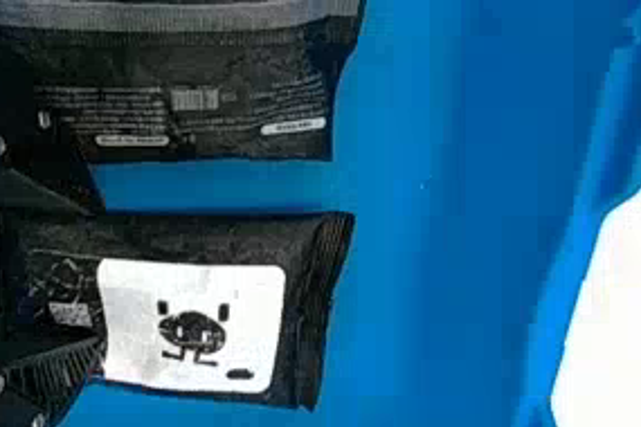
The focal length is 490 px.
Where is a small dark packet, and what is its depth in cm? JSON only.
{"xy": [201, 291], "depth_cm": 18.0}
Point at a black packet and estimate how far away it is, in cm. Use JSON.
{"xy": [194, 79], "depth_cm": 16.0}
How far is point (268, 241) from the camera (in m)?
0.184
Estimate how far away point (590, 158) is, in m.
0.146
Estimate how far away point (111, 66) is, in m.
0.155
